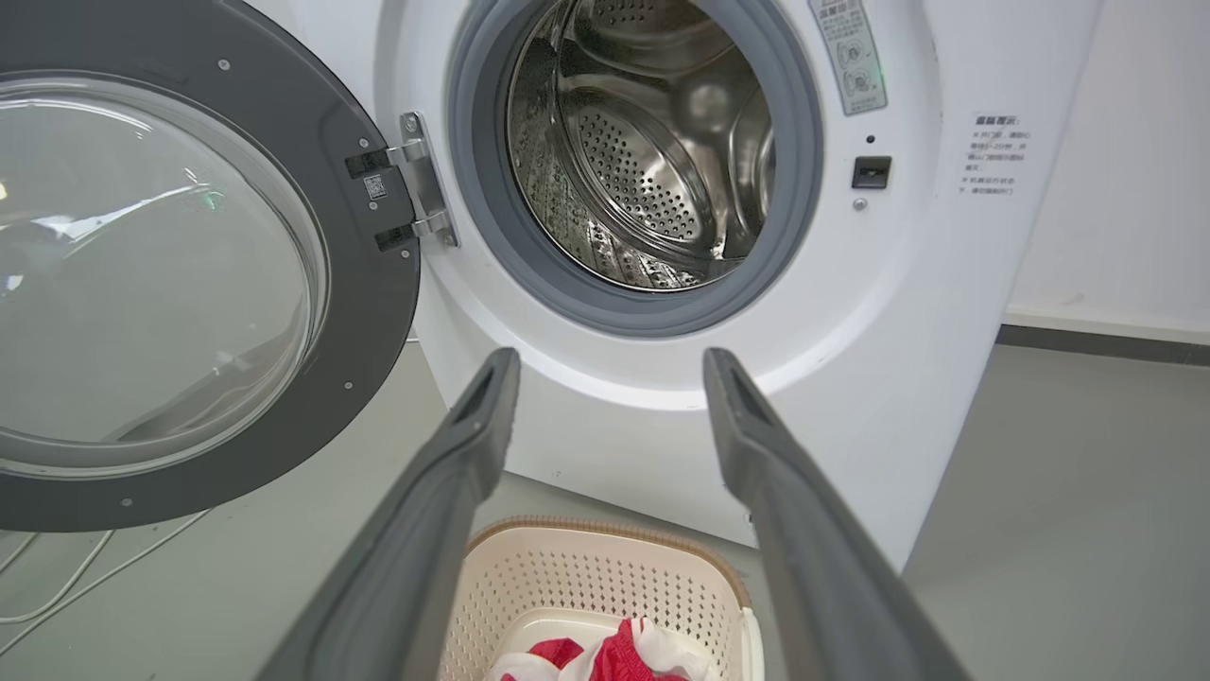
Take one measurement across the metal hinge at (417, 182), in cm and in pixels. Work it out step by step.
Real size: about 11.9 cm
Edge pixels: (399, 116), (432, 232)
Apparent size = sqrt((432 - 399)^2 + (232 - 116)^2) = 121 px
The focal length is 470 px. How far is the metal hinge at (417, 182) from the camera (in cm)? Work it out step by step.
Depth = focal length * real size / apparent size = 470 * 11.9 / 121 = 46.2 cm
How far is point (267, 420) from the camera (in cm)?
45.5
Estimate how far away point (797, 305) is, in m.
0.405
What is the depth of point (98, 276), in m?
0.345
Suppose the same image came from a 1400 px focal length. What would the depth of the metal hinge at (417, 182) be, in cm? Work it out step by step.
Depth = focal length * real size / apparent size = 1400 * 11.9 / 121 = 137.7 cm
